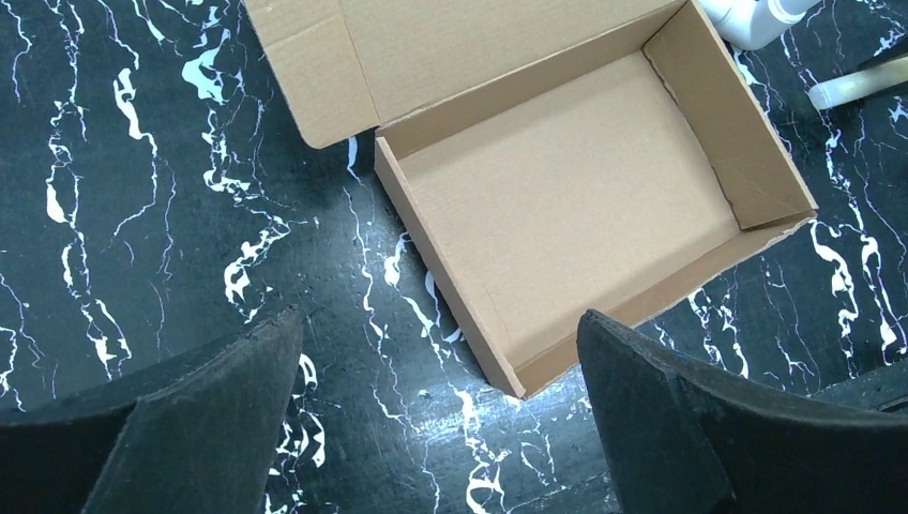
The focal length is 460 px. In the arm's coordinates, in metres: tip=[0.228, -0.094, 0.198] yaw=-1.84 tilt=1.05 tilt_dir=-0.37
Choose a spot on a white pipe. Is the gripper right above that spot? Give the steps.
White pipe: at (755, 32)
Where the gripper would land: (396, 328)
Error right in the picture: about 0.292 m
Error up in the picture: about 0.246 m
Picture right, in the arm's axes = (cos(yaw), sin(yaw)) = (cos(-1.84), sin(-1.84)) = (-0.266, -0.964)
Picture up, in the arm's axes = (-sin(yaw), cos(yaw)) = (0.964, -0.266)
Move = error right * picture right + error up * picture up = 0.292 * (-0.266, -0.964) + 0.246 * (0.964, -0.266) = (0.159, -0.347) m
Target = tip + move = (0.228, -0.094) + (0.159, -0.347) = (0.387, -0.441) m
Distance to move = sqrt(0.159^2 + (-0.347)^2) = 0.382 m
Lined up (within 0.02 m)? 0.382 >= 0.02, so no
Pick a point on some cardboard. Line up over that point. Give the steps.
Cardboard: at (585, 168)
Where the gripper would land: (396, 328)
Error right in the picture: about 0.147 m
Error up in the picture: about 0.127 m
Picture right, in the arm's axes = (cos(yaw), sin(yaw)) = (cos(-1.84), sin(-1.84)) = (-0.266, -0.964)
Picture up, in the arm's axes = (-sin(yaw), cos(yaw)) = (0.964, -0.266)
Move = error right * picture right + error up * picture up = 0.147 * (-0.266, -0.964) + 0.127 * (0.964, -0.266) = (0.083, -0.175) m
Target = tip + move = (0.228, -0.094) + (0.083, -0.175) = (0.311, -0.269) m
Distance to move = sqrt(0.083^2 + (-0.175)^2) = 0.194 m
Lined up before the move (within 0.02 m)? 0.194 >= 0.02, so no
